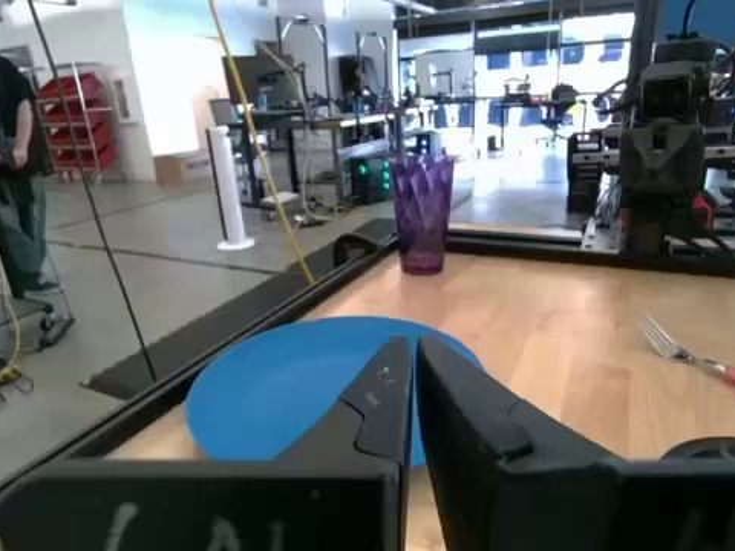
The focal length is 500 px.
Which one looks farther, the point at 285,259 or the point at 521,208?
the point at 521,208

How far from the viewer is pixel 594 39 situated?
4.826 metres

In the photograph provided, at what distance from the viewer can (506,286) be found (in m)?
0.647

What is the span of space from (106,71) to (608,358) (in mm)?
6693

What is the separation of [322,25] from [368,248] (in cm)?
524.2

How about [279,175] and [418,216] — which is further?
[279,175]

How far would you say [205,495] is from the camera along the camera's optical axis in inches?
1.38

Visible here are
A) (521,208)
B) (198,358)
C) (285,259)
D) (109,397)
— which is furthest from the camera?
(521,208)

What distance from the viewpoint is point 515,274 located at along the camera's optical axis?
0.688 m

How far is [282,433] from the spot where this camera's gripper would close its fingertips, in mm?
303

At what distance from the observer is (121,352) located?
2.378 meters

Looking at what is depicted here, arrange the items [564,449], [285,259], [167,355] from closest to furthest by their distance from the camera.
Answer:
[564,449], [167,355], [285,259]

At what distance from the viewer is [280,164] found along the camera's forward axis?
5.509m

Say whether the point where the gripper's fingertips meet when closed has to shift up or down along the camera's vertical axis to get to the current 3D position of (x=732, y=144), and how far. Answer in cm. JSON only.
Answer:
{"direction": "up", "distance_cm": 14.6}

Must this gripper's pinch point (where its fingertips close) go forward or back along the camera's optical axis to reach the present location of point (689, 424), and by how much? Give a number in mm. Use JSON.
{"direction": "forward", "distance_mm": 258}

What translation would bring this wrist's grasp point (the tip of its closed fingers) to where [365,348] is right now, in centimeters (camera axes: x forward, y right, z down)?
(39.4, -1.3, 5.4)

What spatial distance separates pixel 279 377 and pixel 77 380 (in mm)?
2097

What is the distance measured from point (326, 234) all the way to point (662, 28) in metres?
3.354

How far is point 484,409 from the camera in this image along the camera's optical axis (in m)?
0.072

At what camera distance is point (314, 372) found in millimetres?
470

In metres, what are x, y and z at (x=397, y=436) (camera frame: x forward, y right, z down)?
(0.065, 0.004, 0.021)

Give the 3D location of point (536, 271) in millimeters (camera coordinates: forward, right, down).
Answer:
(696, 238, -5)

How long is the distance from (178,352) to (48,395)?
0.538m

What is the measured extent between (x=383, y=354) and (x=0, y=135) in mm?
2950

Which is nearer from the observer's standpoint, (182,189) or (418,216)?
(418,216)

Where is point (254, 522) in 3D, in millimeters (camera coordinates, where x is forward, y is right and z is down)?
(36, -8, 18)

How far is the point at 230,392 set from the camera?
42.9 cm
